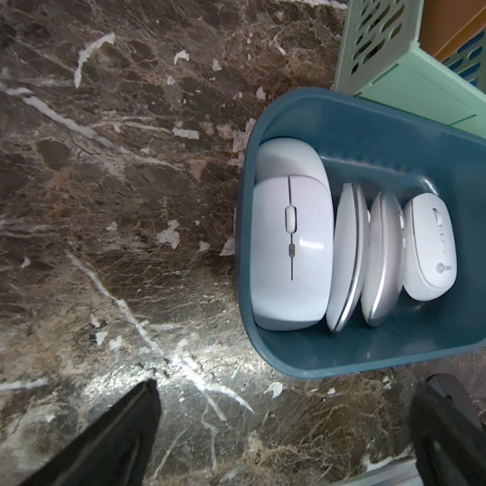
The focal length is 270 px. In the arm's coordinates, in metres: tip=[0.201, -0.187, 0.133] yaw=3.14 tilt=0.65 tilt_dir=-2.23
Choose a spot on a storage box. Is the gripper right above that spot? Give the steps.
Storage box: pixel (384, 149)
Going straight down, the gripper lands at: (215, 319)
Error right in the image ≈ 0.136 m
Error up in the image ≈ 0.129 m
Image right, in the arm's axes = (cos(yaw), sin(yaw)) = (cos(3.14), sin(3.14)) = (-1.000, 0.002)
Image up, in the arm's axes = (-sin(yaw), cos(yaw)) = (-0.002, -1.000)
Move = error right × image right + error up × image up = 0.136 × (-1.000, 0.002) + 0.129 × (-0.002, -1.000) = (-0.136, -0.129) m
New position = tip + move = (0.201, -0.187) + (-0.136, -0.129) = (0.065, -0.316) m
Distance to move = √((-0.136)² + (-0.129)²) = 0.187 m
Lined up (within 0.02 m)? 0.187 ≥ 0.02, so no
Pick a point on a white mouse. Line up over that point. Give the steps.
White mouse: pixel (292, 221)
Going straight down, the gripper lands at: (215, 319)
Error right in the image ≈ 0.035 m
Error up in the image ≈ 0.065 m
Image right, in the arm's axes = (cos(yaw), sin(yaw)) = (cos(3.14), sin(3.14)) = (-1.000, 0.002)
Image up, in the arm's axes = (-sin(yaw), cos(yaw)) = (-0.002, -1.000)
Move = error right × image right + error up × image up = 0.035 × (-1.000, 0.002) + 0.065 × (-0.002, -1.000) = (-0.035, -0.065) m
New position = tip + move = (0.201, -0.187) + (-0.035, -0.065) = (0.166, -0.252) m
Distance to move = √((-0.035)² + (-0.065)²) = 0.074 m
Lined up before the move (within 0.02 m)? 0.074 ≥ 0.02, so no
